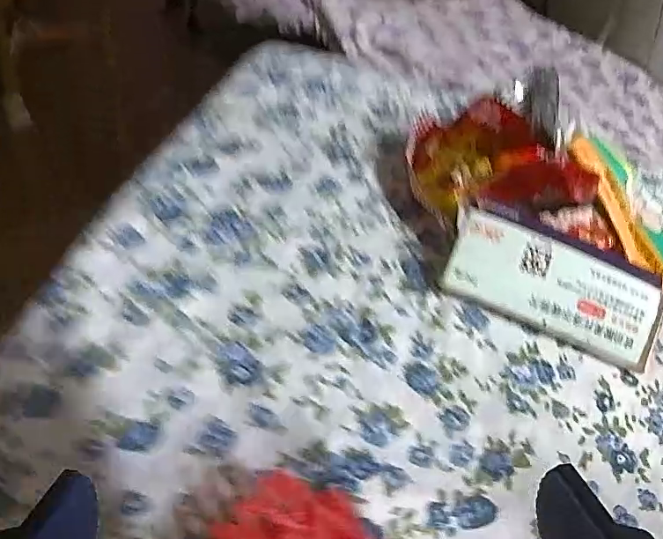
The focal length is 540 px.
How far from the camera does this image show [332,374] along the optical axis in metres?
0.210

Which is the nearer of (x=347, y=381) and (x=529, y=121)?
(x=347, y=381)

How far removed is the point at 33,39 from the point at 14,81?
298 mm

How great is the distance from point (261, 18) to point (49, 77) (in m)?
0.649

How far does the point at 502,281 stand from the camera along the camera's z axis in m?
0.234

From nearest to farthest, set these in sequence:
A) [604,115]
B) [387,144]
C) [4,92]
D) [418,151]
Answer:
[418,151] → [387,144] → [604,115] → [4,92]

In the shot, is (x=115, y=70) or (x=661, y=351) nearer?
(x=661, y=351)

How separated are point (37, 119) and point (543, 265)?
130.4cm

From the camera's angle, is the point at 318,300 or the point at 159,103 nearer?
the point at 318,300

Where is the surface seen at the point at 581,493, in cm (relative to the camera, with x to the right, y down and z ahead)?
(4.8, 4.1, 8.9)

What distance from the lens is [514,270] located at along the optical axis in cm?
23.3

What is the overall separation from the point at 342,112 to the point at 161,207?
14.7 centimetres

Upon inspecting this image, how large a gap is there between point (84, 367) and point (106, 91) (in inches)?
51.76

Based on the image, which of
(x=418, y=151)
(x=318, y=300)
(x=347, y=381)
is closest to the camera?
(x=347, y=381)

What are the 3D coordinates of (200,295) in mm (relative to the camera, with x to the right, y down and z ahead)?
(-56, 11, 227)

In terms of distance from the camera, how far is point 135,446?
175 mm

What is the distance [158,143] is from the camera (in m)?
1.169

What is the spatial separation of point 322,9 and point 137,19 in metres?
0.971

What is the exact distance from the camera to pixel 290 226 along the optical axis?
265 millimetres

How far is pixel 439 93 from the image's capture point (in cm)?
39.3

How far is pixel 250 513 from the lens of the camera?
12.8cm

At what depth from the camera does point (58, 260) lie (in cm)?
90.3

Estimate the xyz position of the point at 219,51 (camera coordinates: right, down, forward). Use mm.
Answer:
(-331, -665, 1528)
